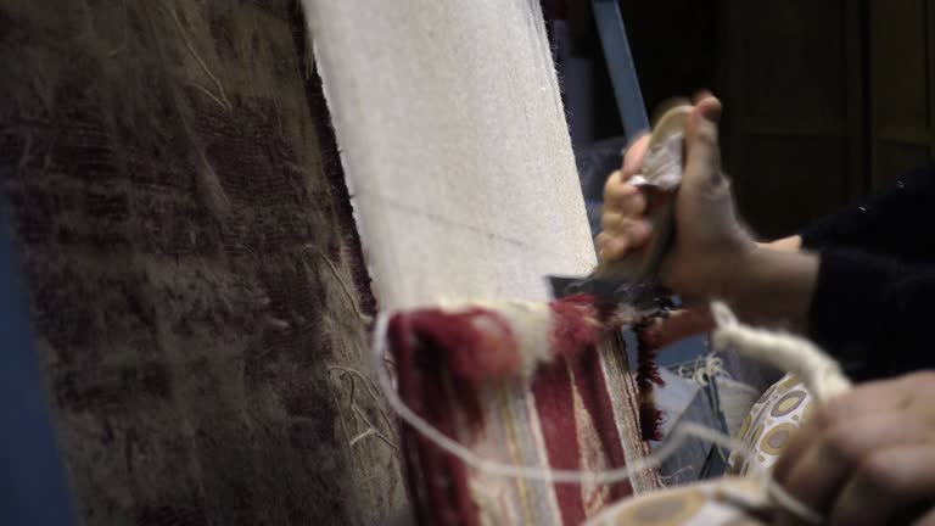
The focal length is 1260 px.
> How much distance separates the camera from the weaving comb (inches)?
37.8 inches
